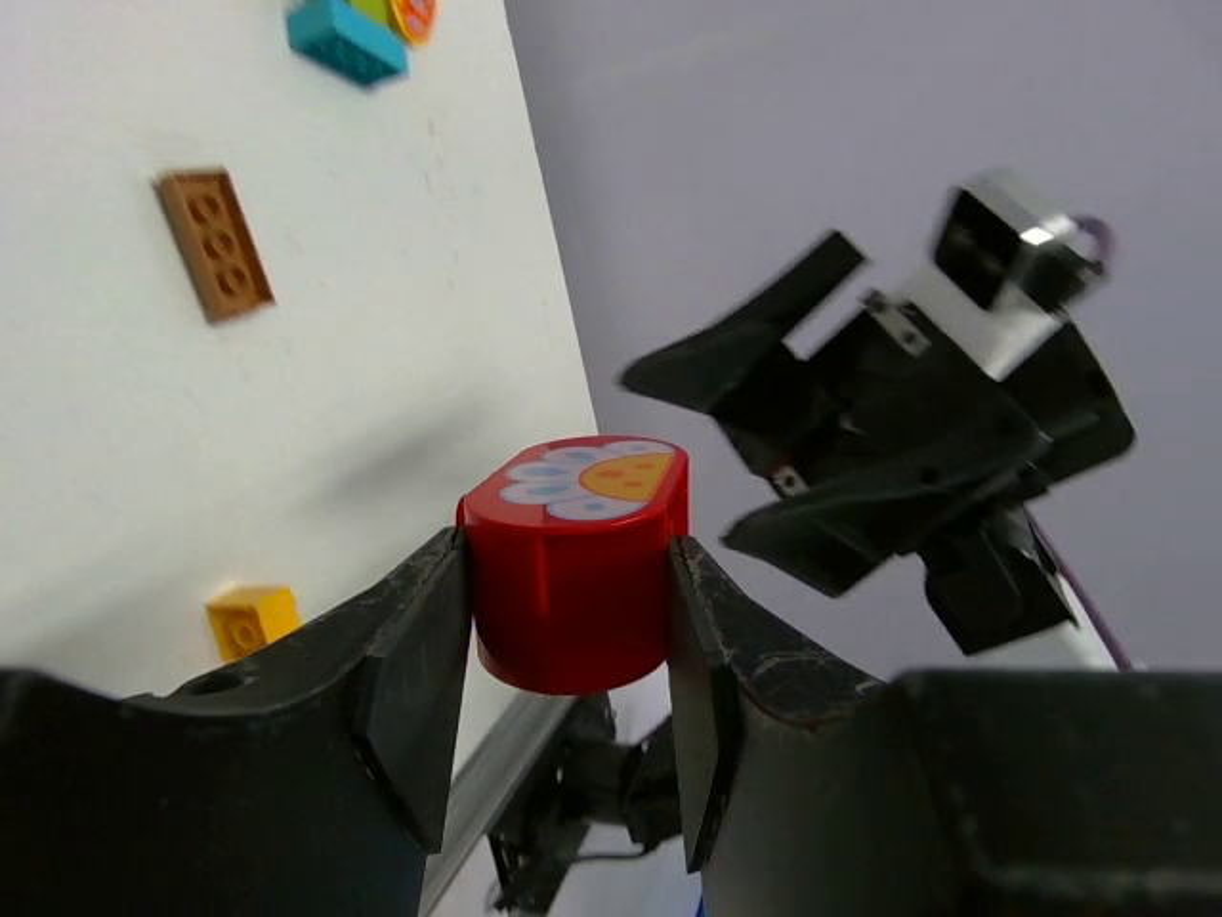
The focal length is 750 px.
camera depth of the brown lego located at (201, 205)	334 millimeters
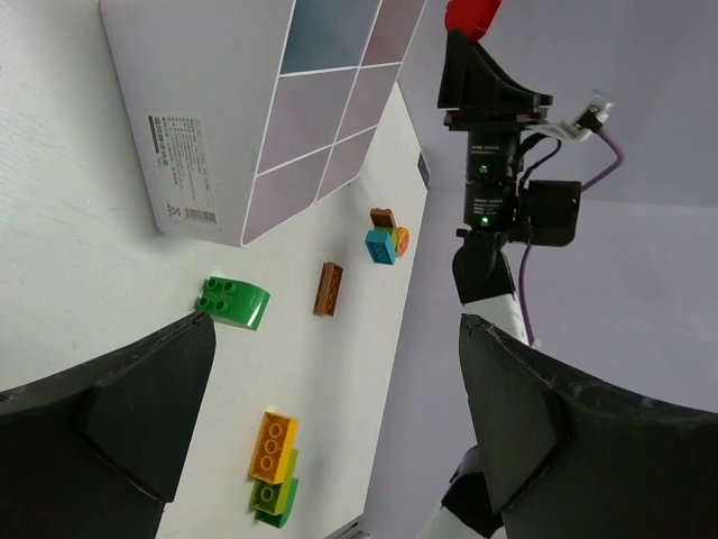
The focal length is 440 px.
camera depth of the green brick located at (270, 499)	448 millimeters
